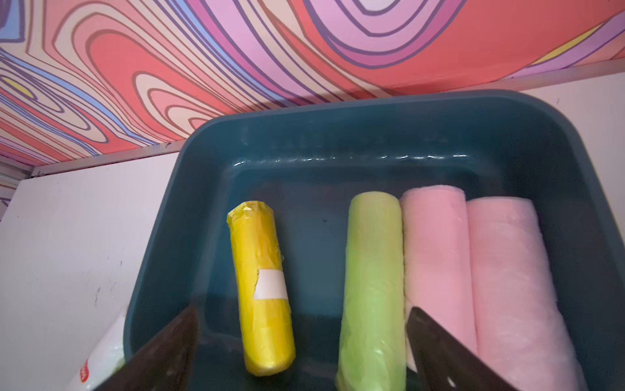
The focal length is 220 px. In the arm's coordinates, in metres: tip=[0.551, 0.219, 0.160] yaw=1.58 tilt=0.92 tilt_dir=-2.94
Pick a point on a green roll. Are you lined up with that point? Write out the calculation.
Green roll: at (372, 346)
Spot straight below the gripper: (337, 312)
Gap right in the image ≈ 0.030 m
Gap up in the image ≈ -0.020 m
Image right, in the arm's axes = (cos(yaw), sin(yaw)) = (cos(1.58), sin(1.58)) = (-0.009, 1.000)
Image up, in the arm's axes = (-sin(yaw), cos(yaw)) = (-1.000, -0.009)
Move = gap right × image right + gap up × image up = 0.030 × (-0.009, 1.000) + (-0.020) × (-1.000, -0.009) = (0.020, 0.030) m
Target = tip + move = (0.551, 0.219) + (0.020, 0.030) = (0.571, 0.249) m
Distance to move = √(0.020² + 0.030²) = 0.036 m
Lined up (within 0.02 m)? 0.036 ≥ 0.02, so no
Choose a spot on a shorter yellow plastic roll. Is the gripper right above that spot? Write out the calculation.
Shorter yellow plastic roll: at (265, 311)
Spot straight below the gripper: (337, 312)
Gap right in the image ≈ -0.060 m
Gap up in the image ≈ 0.001 m
Image right, in the arm's axes = (cos(yaw), sin(yaw)) = (cos(1.58), sin(1.58)) = (-0.009, 1.000)
Image up, in the arm's axes = (-sin(yaw), cos(yaw)) = (-1.000, -0.009)
Move = gap right × image right + gap up × image up = -0.060 × (-0.009, 1.000) + 0.001 × (-1.000, -0.009) = (0.000, -0.060) m
Target = tip + move = (0.551, 0.219) + (0.000, -0.060) = (0.551, 0.159) m
Distance to move = √(0.000² + (-0.060)²) = 0.060 m
Lined up (within 0.02 m)? 0.060 ≥ 0.02, so no
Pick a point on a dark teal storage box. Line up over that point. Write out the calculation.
Dark teal storage box: at (491, 143)
Spot straight below the gripper: (337, 312)
Gap right in the image ≈ 0.157 m
Gap up in the image ≈ 0.136 m
Image right, in the arm's axes = (cos(yaw), sin(yaw)) = (cos(1.58), sin(1.58)) = (-0.009, 1.000)
Image up, in the arm's axes = (-sin(yaw), cos(yaw)) = (-1.000, -0.009)
Move = gap right × image right + gap up × image up = 0.157 × (-0.009, 1.000) + 0.136 × (-1.000, -0.009) = (-0.137, 0.156) m
Target = tip + move = (0.551, 0.219) + (-0.137, 0.156) = (0.414, 0.375) m
Distance to move = √((-0.137)² + 0.156²) = 0.208 m
Lined up already (within 0.02 m)? 0.208 ≥ 0.02, so no
